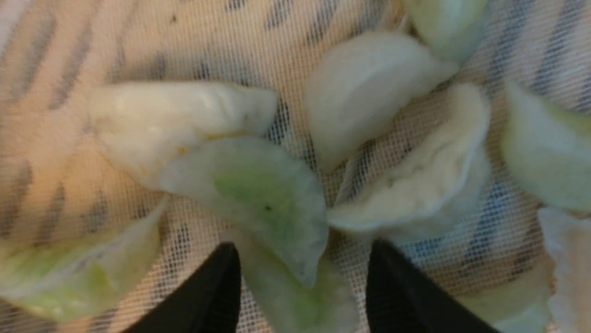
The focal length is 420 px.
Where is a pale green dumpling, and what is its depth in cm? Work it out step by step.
Position in the image: (238, 175)
Edges: (194, 149), (327, 238)
Size in the image = √((327 - 194)² + (238 - 149)²) = 160 px
Real size ≈ 4.1 cm
Distance = focal length × real size / size in the image = 420 × 4.1 / 160 = 10.8 cm
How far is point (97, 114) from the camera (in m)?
0.108
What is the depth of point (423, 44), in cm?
10.9
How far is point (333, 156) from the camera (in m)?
0.114
